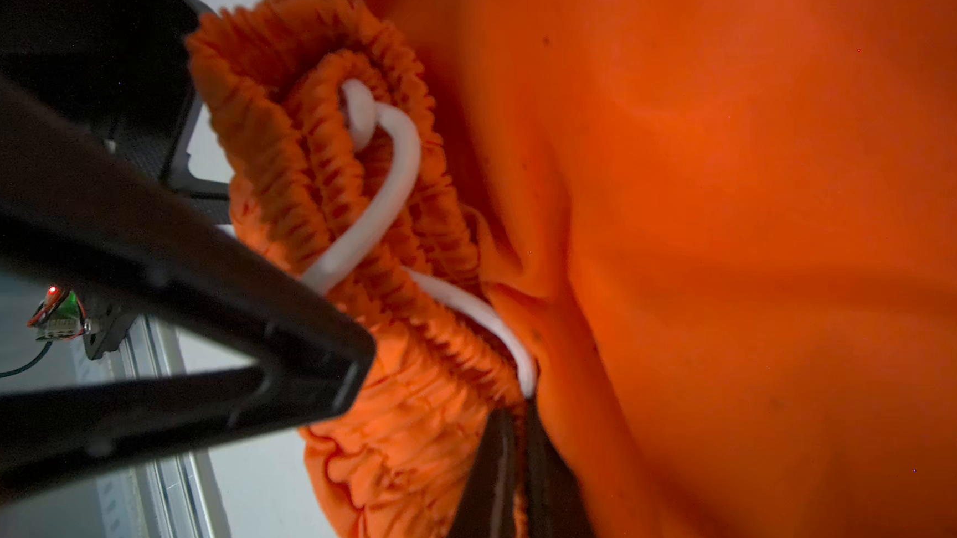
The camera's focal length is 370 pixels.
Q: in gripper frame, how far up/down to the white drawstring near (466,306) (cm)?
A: Up by 2.9 centimetres.
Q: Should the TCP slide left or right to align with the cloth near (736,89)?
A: Right.
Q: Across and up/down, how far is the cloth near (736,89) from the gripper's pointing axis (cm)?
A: Right by 4.4 centimetres, up by 7.6 centimetres.
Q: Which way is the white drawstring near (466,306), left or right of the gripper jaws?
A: Left.
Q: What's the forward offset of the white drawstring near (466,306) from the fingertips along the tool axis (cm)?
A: Around 0.9 centimetres.
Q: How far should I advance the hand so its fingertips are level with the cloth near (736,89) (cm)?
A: Around 1.4 centimetres.
